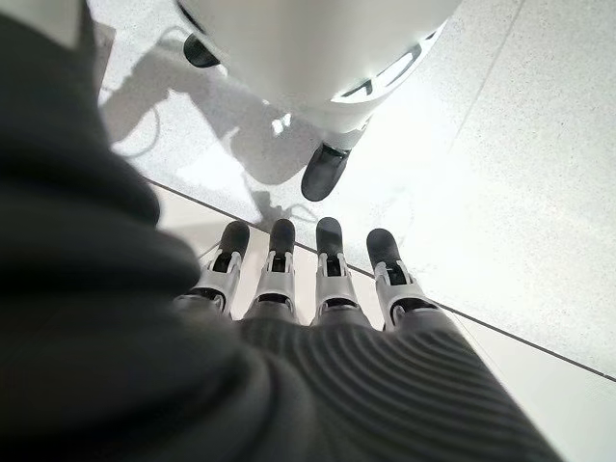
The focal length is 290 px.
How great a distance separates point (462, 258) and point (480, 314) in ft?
0.417

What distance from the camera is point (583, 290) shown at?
1.954 ft

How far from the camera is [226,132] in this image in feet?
1.897

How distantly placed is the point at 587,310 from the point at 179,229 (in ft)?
2.556

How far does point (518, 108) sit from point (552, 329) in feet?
1.436

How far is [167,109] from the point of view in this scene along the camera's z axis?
579 mm

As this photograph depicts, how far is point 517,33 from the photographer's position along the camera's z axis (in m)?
0.499

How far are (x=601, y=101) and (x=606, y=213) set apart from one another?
0.640 ft

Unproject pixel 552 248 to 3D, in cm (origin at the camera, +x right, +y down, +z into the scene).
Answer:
(45.6, 3.3, 57.6)

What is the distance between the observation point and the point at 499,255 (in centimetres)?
58.8

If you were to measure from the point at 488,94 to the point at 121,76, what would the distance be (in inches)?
27.69

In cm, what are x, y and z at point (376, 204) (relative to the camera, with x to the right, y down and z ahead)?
(13.5, -5.2, 58.6)

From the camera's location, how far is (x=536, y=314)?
611mm

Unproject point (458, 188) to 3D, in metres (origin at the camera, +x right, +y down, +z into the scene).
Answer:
(0.278, -0.079, 0.562)

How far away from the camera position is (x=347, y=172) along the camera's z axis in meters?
0.575

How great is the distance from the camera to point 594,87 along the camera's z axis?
1.656 feet

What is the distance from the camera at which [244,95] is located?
56.2 centimetres

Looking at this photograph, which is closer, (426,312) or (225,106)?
(426,312)

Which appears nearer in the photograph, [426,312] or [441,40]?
[426,312]

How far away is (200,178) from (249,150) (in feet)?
0.406
